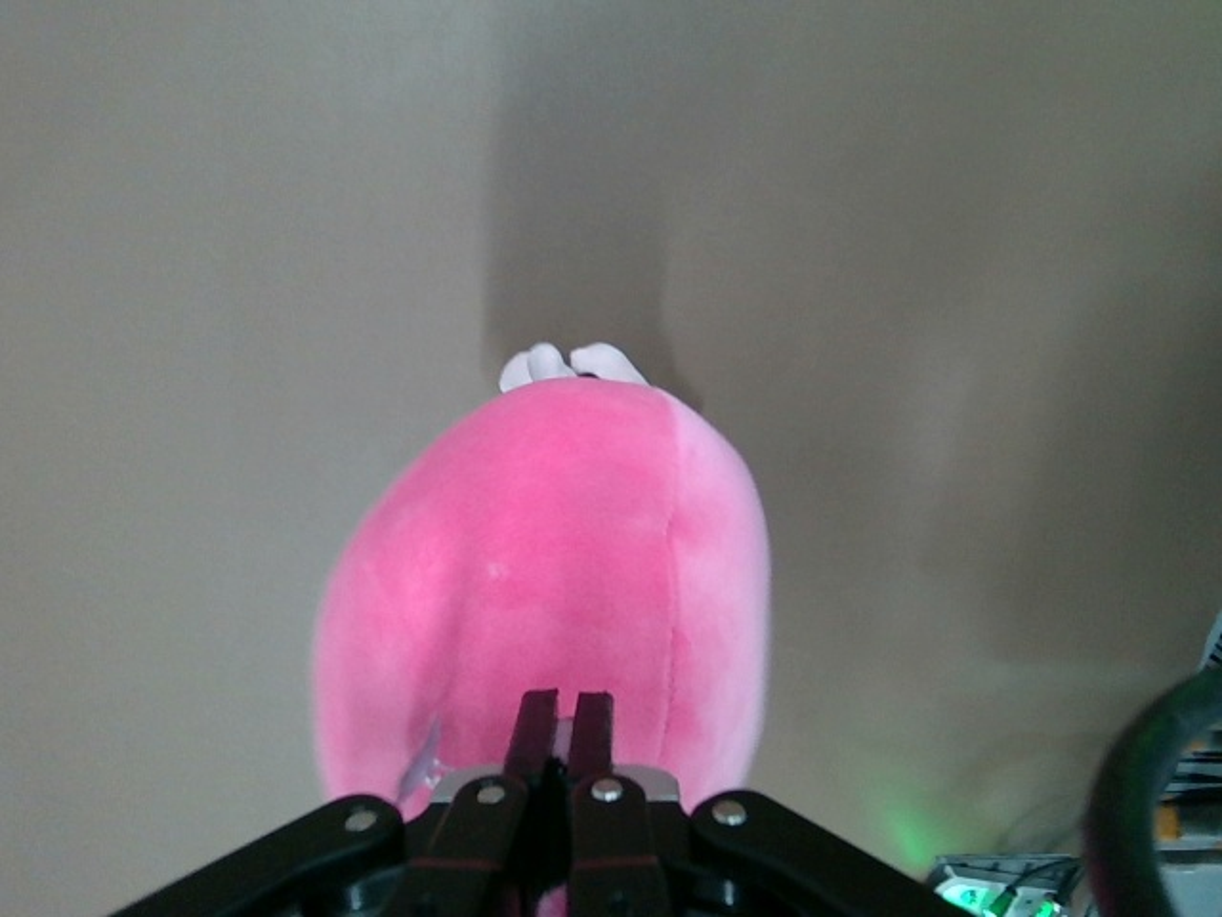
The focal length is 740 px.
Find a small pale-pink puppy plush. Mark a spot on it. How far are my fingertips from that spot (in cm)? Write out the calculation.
Where the fingertips would meet: at (566, 730), depth: about 16.4 cm
Small pale-pink puppy plush: at (569, 545), depth: about 17.9 cm
Forward = object depth - fingertip depth = 17.9 - 16.4 = 1.5 cm
Right of the fingertips: about 0.0 cm
Down from the fingertips: about -4.0 cm
Distance = sqrt(forward^2 + right^2 + down^2) = sqrt(1.5^2 + 0.0^2 + (-4.0)^2) = 4.3 cm
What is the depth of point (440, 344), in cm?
50.4
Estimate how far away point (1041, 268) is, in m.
0.542
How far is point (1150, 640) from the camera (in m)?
0.680
